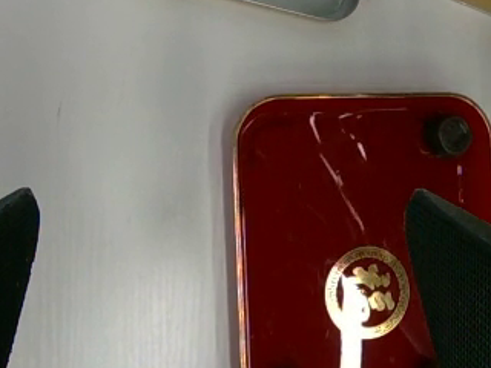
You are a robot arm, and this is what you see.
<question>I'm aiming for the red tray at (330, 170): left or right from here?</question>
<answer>Confirmed: right.</answer>
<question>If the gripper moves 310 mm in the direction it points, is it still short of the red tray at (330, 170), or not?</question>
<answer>Nope.</answer>
